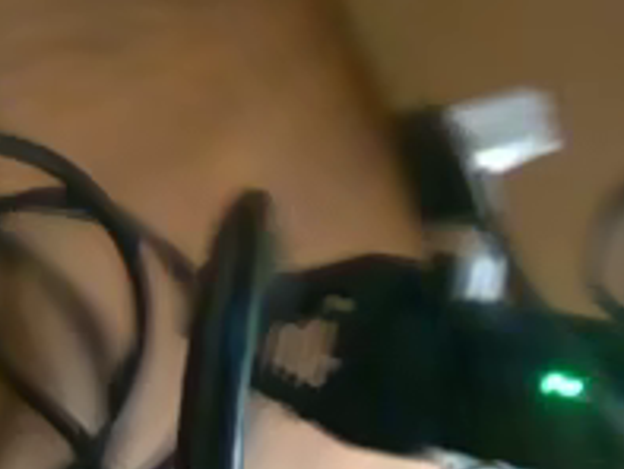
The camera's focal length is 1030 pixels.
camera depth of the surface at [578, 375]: 34.2cm
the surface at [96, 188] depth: 45.0cm
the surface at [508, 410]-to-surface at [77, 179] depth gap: 9.3cm
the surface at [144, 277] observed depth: 47.1cm
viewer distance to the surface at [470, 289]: 35.6cm
